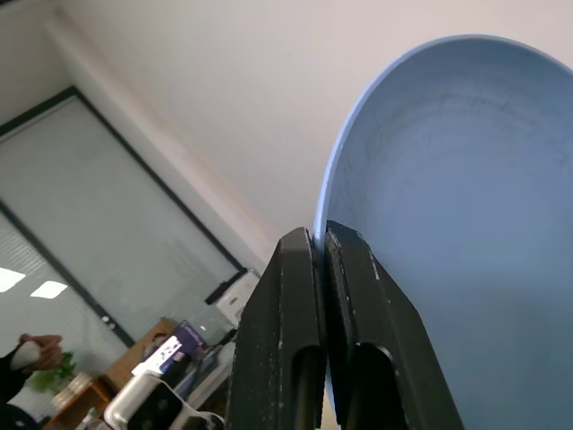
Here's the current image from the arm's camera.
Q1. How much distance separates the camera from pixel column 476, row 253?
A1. 13.7 centimeters

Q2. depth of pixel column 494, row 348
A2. 12.7 centimeters

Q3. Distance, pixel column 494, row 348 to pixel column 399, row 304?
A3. 8.7 centimeters

